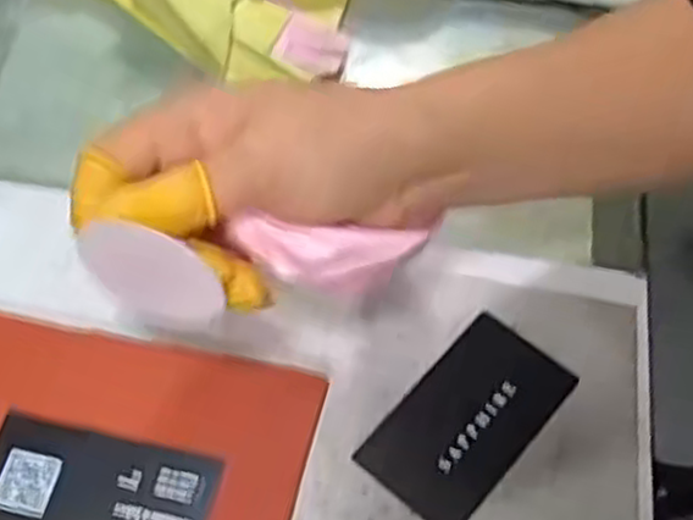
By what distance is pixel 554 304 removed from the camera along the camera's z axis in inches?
15.36

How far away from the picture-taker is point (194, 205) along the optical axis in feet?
0.936

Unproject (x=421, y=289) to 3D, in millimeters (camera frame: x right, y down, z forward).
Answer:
(33, 13, 392)

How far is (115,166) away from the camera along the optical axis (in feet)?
0.961

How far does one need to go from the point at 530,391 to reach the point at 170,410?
144 mm

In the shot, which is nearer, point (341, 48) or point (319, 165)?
point (319, 165)

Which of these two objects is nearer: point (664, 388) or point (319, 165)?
point (319, 165)

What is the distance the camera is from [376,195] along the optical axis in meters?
0.301

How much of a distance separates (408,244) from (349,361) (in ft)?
0.266

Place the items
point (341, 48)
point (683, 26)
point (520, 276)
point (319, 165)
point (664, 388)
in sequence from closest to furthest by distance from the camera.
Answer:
point (319, 165) → point (683, 26) → point (520, 276) → point (341, 48) → point (664, 388)

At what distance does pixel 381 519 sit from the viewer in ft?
1.113

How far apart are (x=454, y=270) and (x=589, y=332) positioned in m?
0.064

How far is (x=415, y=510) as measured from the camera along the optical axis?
342 millimetres

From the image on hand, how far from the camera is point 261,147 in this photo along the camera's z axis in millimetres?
278

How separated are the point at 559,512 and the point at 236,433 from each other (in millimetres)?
128

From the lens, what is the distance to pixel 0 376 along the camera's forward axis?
1.167 feet

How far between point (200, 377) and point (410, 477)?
0.091 meters

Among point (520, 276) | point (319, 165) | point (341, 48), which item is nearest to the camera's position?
point (319, 165)

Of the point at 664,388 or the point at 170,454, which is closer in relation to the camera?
the point at 170,454

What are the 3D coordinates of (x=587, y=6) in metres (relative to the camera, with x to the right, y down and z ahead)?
(0.131, -0.137, 0.488)

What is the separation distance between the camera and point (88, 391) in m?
0.352

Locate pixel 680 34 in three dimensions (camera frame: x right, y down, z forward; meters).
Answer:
(0.120, -0.081, 0.323)

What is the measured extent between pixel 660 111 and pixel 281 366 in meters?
0.176
